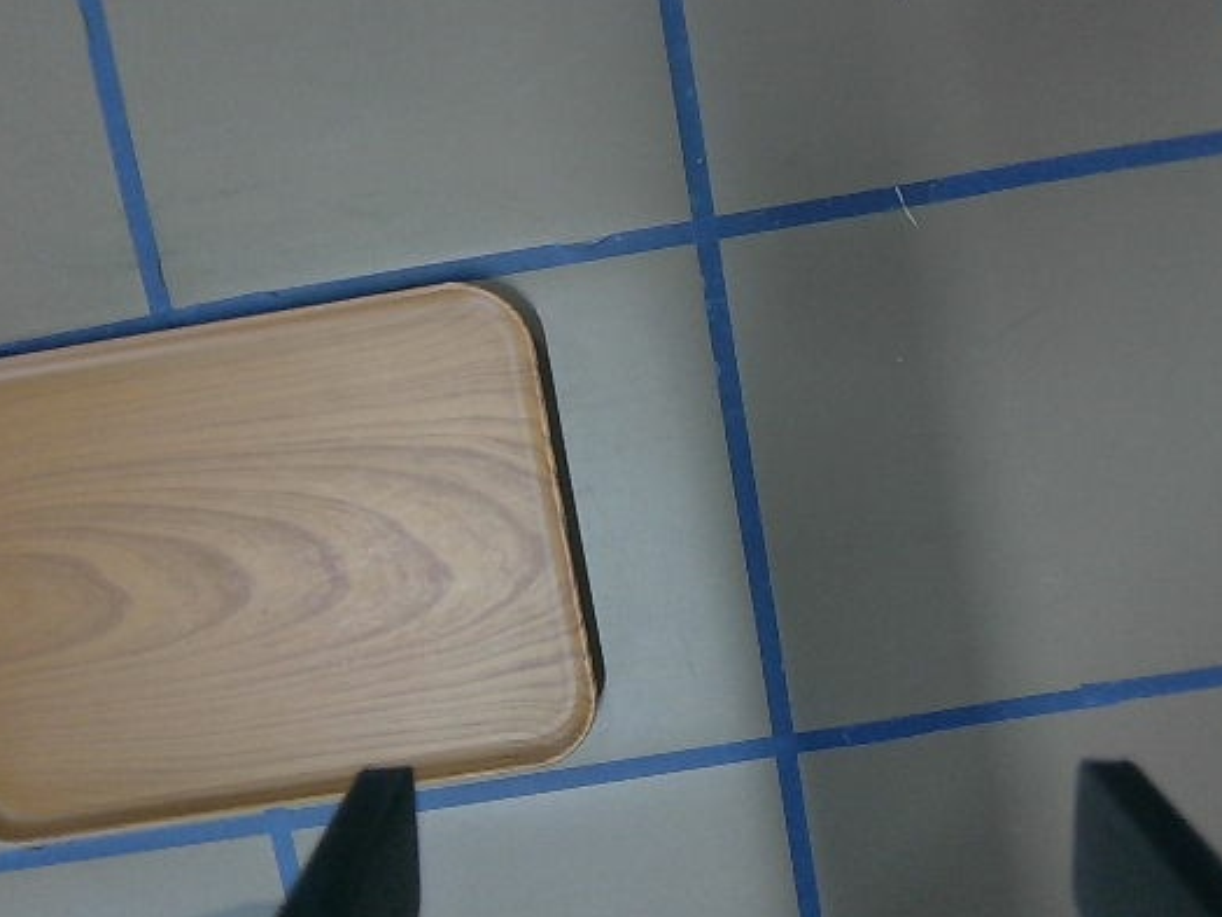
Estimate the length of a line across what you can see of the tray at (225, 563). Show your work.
Real size: about 22.2 cm
Edges: (195, 329), (274, 801)
Size in the image = sqrt((274 - 195)^2 + (801 - 329)^2) = 479 px
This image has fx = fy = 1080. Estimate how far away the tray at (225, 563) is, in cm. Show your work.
Depth = focal length * real size / size in the image = 1080 * 22.2 / 479 = 50.1 cm
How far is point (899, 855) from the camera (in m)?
0.509
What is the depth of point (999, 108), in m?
0.459
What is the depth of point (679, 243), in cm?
46.9
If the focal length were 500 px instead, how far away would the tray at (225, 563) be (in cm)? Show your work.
Depth = focal length * real size / size in the image = 500 * 22.2 / 479 = 23.2 cm
